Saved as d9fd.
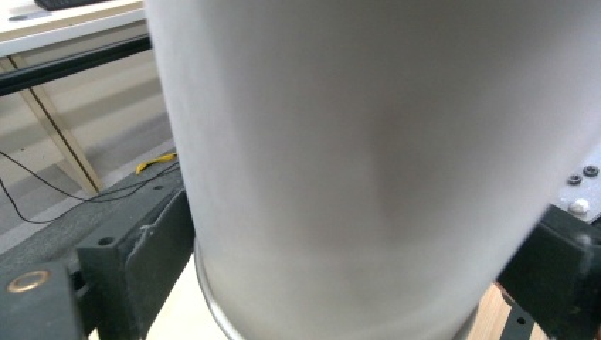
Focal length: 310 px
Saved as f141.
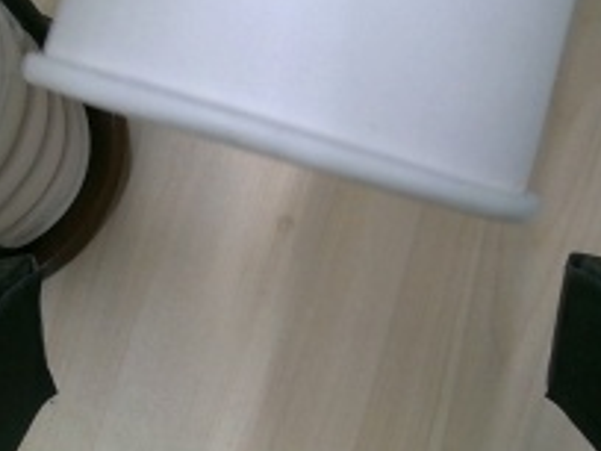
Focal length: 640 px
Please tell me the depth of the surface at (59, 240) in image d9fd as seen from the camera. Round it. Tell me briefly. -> Roughly 1.2 metres from the viewpoint.
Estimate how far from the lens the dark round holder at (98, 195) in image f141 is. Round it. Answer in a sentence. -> It's 0.2 metres away.
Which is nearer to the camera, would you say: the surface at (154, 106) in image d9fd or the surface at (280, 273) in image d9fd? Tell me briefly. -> The surface at (280, 273) in image d9fd, it seems.
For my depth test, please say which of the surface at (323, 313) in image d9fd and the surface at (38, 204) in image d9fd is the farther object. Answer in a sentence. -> The surface at (38, 204) in image d9fd is the more distant one.
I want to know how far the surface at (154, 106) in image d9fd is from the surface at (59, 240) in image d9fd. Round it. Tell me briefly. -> 0.7 metres or so.
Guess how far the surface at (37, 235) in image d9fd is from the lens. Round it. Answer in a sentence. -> The surface at (37, 235) in image d9fd sits about 1.2 metres away.
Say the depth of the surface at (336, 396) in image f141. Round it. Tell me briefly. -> Roughly 0.2 metres.
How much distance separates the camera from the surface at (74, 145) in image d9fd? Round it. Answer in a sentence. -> Its depth is about 1.3 metres.
